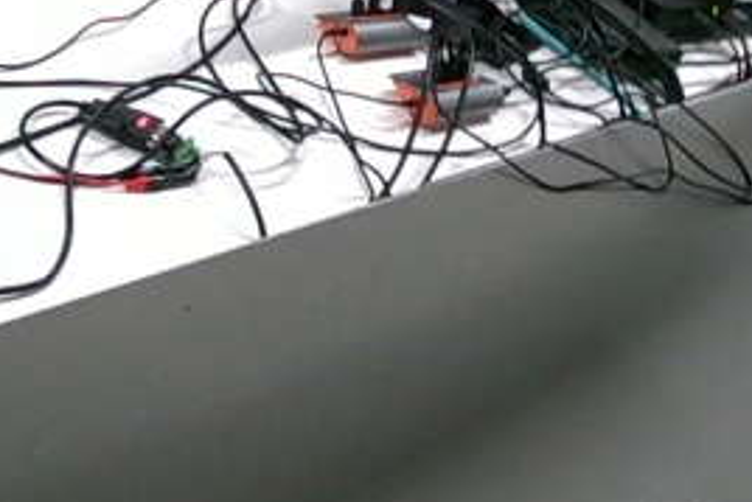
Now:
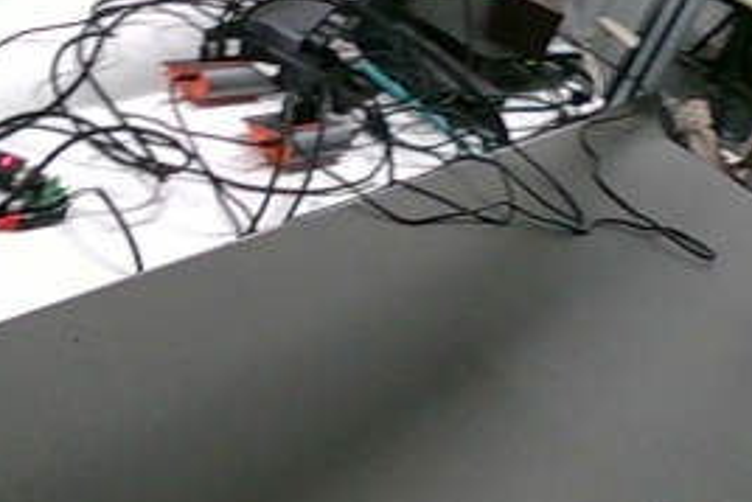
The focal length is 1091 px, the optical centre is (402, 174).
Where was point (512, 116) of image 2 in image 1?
[688, 70]
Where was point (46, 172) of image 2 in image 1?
[180, 132]
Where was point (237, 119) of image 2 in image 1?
[385, 75]
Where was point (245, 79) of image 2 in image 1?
[398, 33]
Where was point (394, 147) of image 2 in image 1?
[549, 105]
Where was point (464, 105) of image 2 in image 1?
[632, 59]
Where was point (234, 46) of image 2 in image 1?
out of view
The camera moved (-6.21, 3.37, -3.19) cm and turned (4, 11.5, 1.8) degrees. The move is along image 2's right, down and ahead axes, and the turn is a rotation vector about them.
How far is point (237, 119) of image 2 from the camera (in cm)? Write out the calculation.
In image 1: (385, 75)
Lens distortion: small
Corrected for the turn = (385, 75) rotated by (-4, -11.5, -1.8) degrees = (161, 154)
Parallax in x = 161 - 237 = -76 px
Pixels from centre = 161 - 402 = -241 px
Depth = (focal length * move right - pixels from centre * move ahead) / parallax = (1091 * (-6.21) - (-241) * (-3.19)) / (-76) = (-6775.11 - 768.79) / (-76) = -7543.9 / (-76) = 99.3 cm
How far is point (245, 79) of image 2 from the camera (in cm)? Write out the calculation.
In image 1: (398, 33)
Lens distortion: small
Corrected for the turn = (398, 33) rotated by (-4, -11.5, -1.8) degrees = (173, 112)
Parallax in x = 173 - 245 = -72 px
Pixels from centre = 173 - 402 = -229 px
Depth = (focal length * move right - pixels from centre * move ahead) / parallax = (1091 * (-6.21) - (-229) * (-3.19)) / (-72) = (-6775.11 - 730.51) / (-72) = -7505.62 / (-72) = 104.2 cm
